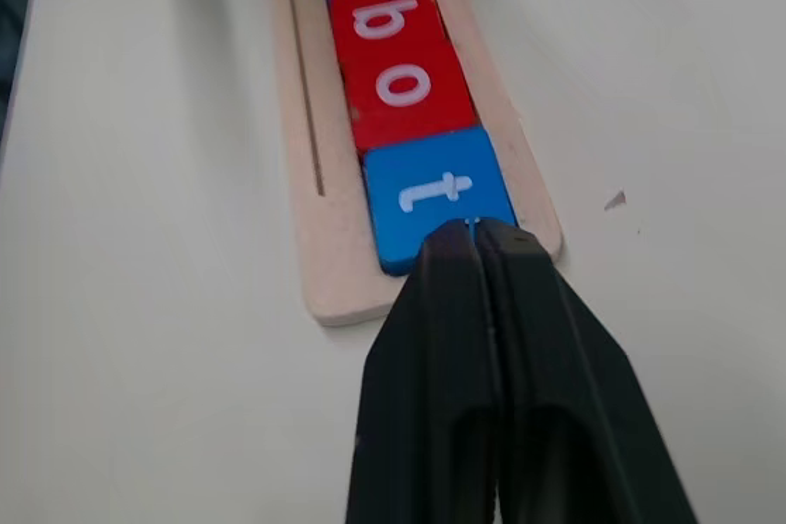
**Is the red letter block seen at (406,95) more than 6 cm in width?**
no

